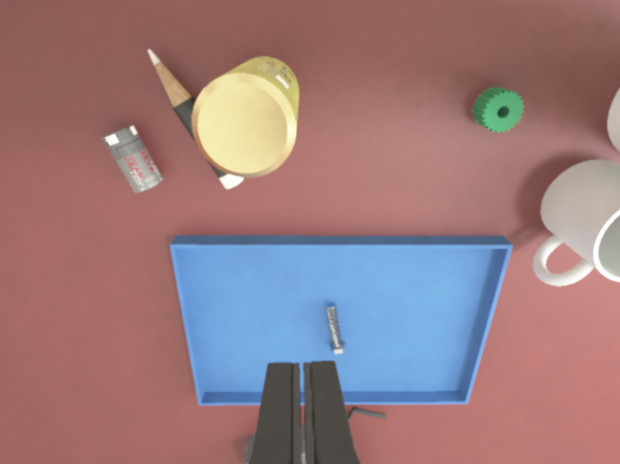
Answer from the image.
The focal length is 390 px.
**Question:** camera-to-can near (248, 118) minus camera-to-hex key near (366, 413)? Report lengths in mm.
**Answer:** About -295 mm

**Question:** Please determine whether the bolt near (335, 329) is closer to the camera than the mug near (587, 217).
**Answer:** No

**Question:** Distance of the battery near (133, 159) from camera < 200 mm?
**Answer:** No

